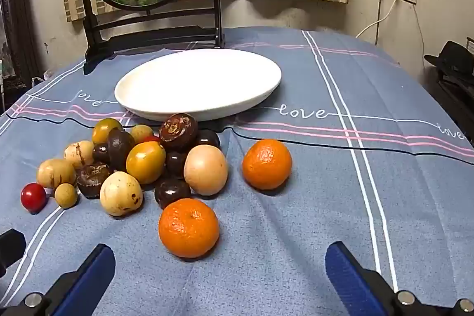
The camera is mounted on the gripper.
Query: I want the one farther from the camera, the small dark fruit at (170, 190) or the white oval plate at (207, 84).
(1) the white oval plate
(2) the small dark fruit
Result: (1)
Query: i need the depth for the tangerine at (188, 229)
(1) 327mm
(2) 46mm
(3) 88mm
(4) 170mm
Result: (4)
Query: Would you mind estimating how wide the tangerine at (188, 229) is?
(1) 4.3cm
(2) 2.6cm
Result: (1)
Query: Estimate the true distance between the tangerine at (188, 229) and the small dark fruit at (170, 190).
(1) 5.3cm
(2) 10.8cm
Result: (1)
